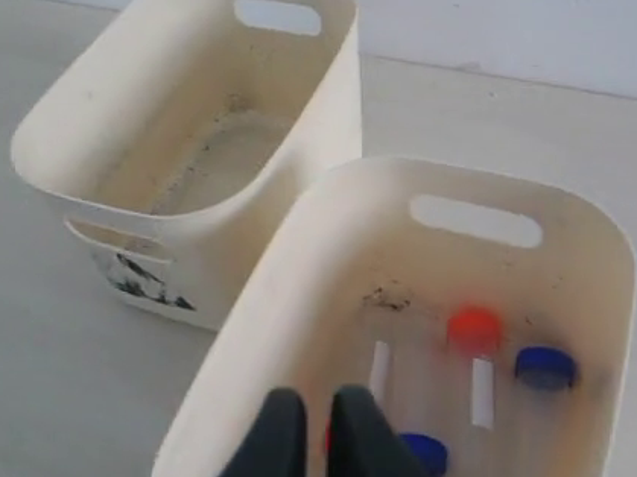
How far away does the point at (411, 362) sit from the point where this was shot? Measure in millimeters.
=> 488mm.
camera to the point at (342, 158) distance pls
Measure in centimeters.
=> 55.9cm.
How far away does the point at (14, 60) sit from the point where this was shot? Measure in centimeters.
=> 78.0cm.
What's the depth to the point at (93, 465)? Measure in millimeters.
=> 479mm.
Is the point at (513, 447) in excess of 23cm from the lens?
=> Yes.
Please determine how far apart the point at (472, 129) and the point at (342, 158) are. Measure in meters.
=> 0.140m.
